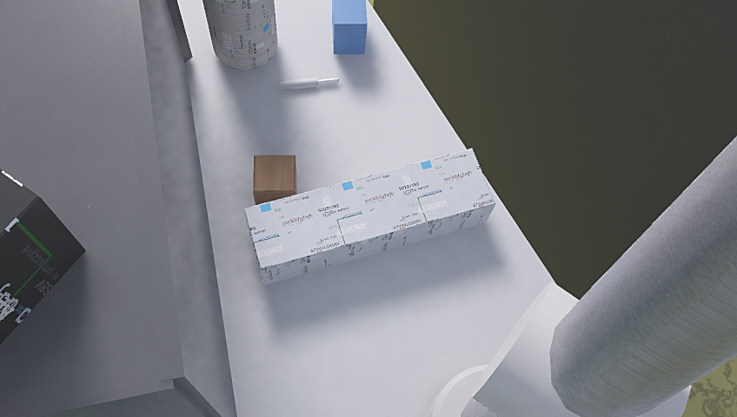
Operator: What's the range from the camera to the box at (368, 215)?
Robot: 511 mm
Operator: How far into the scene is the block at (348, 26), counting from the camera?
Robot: 573 mm
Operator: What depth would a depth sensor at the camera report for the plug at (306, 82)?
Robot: 585 mm
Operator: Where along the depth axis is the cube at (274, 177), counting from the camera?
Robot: 524 mm
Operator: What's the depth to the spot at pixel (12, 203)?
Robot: 250 mm
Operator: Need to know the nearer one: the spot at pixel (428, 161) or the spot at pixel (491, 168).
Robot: The spot at pixel (428, 161)
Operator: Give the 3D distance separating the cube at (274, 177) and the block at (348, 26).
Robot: 141 mm
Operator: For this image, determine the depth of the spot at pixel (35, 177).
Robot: 314 mm
